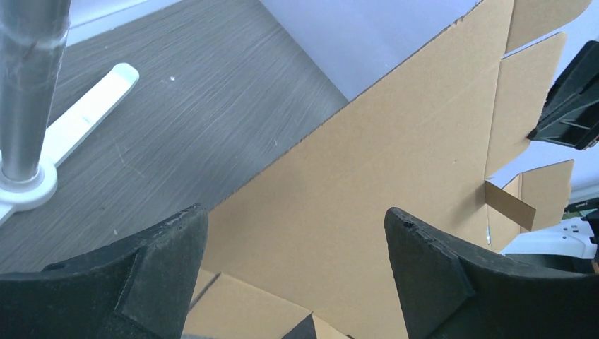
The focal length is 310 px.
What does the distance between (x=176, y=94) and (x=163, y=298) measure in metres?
0.443

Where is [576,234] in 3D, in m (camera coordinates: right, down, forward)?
(0.504, 0.114, 0.548)

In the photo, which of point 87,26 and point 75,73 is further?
point 87,26

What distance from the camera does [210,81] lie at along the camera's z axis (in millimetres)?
541

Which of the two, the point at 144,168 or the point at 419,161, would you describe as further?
the point at 144,168

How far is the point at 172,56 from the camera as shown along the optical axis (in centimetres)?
50.9

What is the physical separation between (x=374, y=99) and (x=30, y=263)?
355mm

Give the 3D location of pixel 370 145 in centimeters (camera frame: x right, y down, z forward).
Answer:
(4.5, -1.6, 19.2)

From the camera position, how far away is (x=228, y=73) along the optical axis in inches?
22.81

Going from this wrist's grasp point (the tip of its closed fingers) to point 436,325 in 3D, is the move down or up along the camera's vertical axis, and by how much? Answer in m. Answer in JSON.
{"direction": "down", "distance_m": 0.028}

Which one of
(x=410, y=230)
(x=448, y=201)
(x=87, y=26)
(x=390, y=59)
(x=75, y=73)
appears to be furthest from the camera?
(x=390, y=59)

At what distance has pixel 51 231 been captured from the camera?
315mm

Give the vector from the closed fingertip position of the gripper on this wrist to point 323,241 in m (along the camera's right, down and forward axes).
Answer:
(0.021, 0.036, 0.084)

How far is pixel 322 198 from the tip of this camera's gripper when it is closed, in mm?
53

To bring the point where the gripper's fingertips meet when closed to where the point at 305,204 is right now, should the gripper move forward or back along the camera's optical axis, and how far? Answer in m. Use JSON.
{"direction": "forward", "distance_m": 0.045}

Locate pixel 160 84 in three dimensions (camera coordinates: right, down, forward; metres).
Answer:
(-0.216, -0.136, 0.473)

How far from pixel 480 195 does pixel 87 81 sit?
1.687 feet

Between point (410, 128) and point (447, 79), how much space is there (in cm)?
3.7

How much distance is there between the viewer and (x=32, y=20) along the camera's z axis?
121 millimetres

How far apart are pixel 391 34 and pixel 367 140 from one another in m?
0.643

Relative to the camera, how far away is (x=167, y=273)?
0.103 m

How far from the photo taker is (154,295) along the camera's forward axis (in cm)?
9.3

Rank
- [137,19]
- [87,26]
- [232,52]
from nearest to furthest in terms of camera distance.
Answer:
1. [87,26]
2. [137,19]
3. [232,52]

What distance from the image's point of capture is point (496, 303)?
6.3cm

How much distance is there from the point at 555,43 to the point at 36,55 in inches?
12.68

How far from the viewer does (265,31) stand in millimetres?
717

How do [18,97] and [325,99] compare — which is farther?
[325,99]
